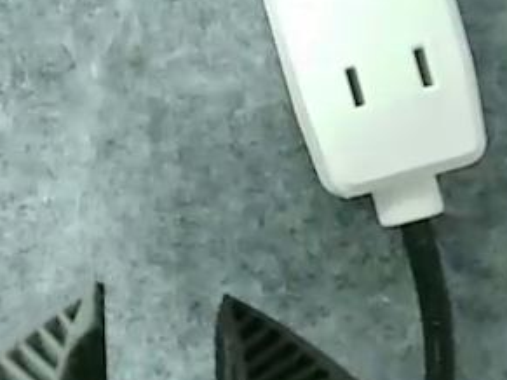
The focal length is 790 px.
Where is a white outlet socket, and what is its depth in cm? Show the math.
Pixel: (370, 46)
Opposite edges: (285, 75), (463, 24)
Size in the image = sqrt((463 - 285)^2 + (75 - 24)^2) = 185 px
Actual size: about 2.8 cm
Depth = focal length * actual size / size in the image = 790 * 2.8 / 185 = 12.0 cm
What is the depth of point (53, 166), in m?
0.143
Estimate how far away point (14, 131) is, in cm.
14.3
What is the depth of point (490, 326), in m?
0.140
